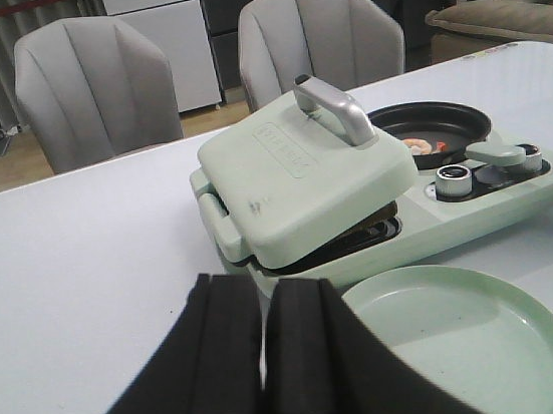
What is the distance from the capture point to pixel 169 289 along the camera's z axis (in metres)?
0.535

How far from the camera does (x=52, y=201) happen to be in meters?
0.774

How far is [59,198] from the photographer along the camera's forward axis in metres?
0.777

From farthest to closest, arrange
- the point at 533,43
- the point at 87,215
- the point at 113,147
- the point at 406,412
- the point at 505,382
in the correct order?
1. the point at 113,147
2. the point at 533,43
3. the point at 87,215
4. the point at 505,382
5. the point at 406,412

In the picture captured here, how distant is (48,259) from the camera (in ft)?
2.068

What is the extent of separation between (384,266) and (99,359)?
27.8 cm

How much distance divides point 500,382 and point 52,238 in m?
0.567

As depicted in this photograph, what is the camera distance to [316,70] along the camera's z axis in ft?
4.732

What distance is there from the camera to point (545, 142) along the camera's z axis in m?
0.677

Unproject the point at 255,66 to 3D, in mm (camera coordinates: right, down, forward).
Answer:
(-57, -378, 1317)

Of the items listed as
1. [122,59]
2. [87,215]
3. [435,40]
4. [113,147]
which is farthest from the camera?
[435,40]

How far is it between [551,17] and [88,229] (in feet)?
4.704

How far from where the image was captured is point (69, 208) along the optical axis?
29.28 inches

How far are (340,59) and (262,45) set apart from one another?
238 millimetres

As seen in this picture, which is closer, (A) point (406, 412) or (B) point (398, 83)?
(A) point (406, 412)

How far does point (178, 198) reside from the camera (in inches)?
28.10

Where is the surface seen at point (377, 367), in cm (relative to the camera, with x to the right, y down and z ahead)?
(1.6, 2.5, 7.9)

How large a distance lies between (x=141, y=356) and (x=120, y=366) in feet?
0.062

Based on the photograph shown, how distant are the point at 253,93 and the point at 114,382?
3.241 feet

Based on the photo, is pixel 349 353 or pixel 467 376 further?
pixel 467 376

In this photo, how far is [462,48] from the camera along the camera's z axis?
1756 millimetres

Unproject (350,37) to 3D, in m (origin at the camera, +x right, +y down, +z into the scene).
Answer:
(0.212, -0.485, 1.405)

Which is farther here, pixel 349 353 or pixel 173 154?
pixel 173 154
